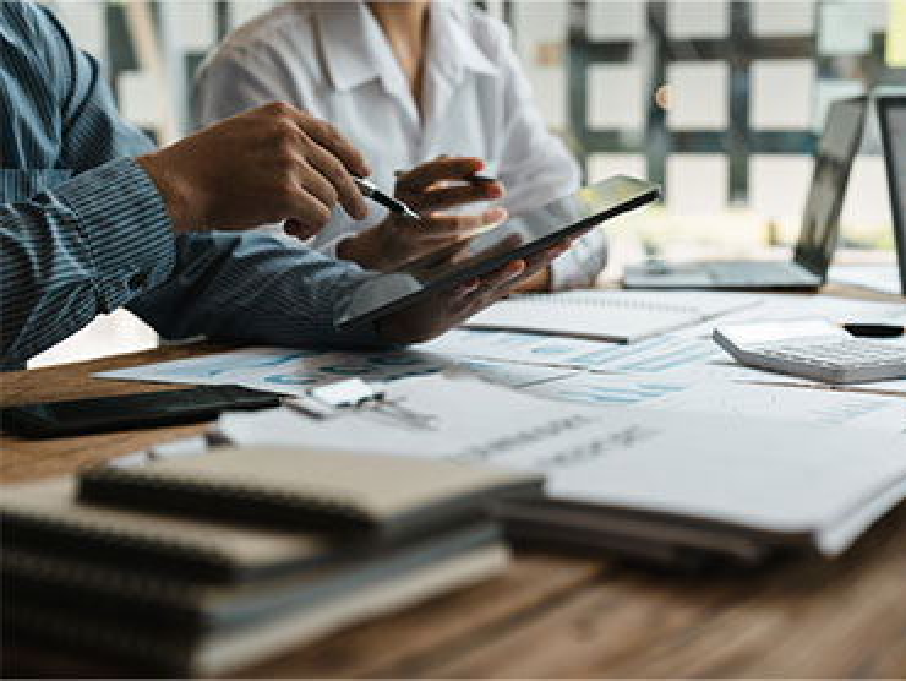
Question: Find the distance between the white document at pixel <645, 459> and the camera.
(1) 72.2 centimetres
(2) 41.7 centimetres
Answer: 1

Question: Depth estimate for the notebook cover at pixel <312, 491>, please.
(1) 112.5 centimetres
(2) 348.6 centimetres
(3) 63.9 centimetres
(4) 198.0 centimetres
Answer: 3

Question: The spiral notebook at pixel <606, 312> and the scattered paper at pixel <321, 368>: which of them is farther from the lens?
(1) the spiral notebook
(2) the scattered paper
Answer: 1

